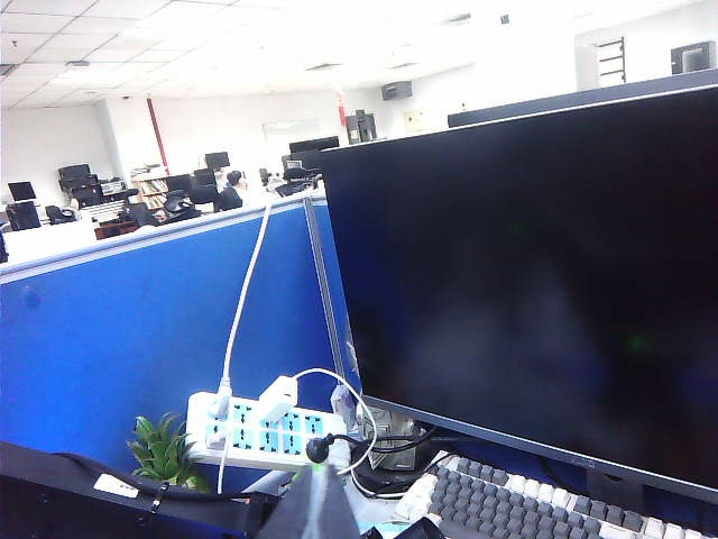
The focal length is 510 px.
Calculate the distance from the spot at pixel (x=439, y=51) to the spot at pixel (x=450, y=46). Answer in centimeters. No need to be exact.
14 cm
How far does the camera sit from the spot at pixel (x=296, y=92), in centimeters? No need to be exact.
661 cm
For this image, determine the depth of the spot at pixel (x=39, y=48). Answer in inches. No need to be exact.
192 in
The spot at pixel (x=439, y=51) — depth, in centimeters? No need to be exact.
557 cm
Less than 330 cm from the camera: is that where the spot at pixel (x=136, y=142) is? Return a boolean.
false
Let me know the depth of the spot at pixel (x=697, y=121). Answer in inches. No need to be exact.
15 in
